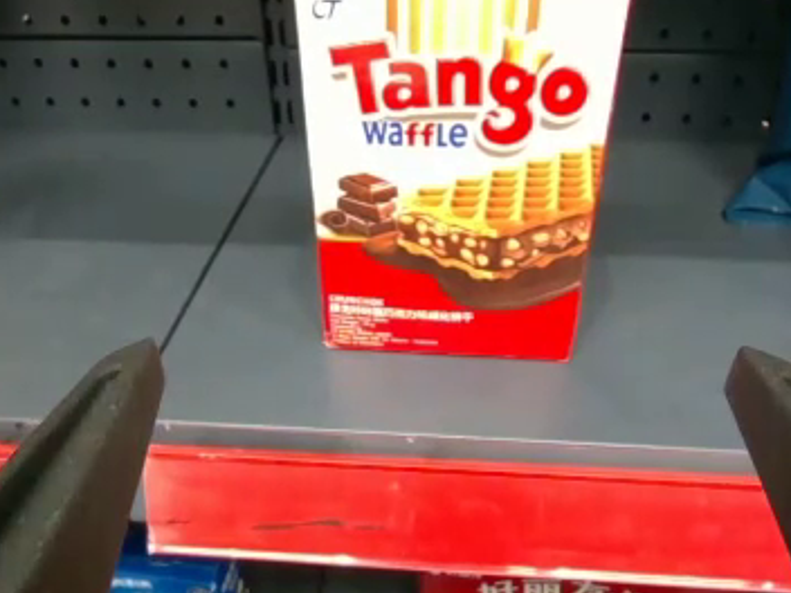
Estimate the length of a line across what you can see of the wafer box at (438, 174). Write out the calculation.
Actual size ~ 10.8 cm
Edges: (311, 174), (601, 174)
Size in pixels = 601 - 311 = 290 px
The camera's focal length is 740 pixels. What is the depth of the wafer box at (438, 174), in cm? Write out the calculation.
Depth = focal length * actual size / size in pixels = 740 * 10.8 / 290 = 27.6 cm
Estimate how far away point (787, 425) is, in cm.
10.6
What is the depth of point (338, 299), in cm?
30.3
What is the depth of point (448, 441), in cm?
26.6
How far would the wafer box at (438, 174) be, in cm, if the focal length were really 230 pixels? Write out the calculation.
Depth = focal length * actual size / size in pixels = 230 * 10.8 / 290 = 8.6 cm
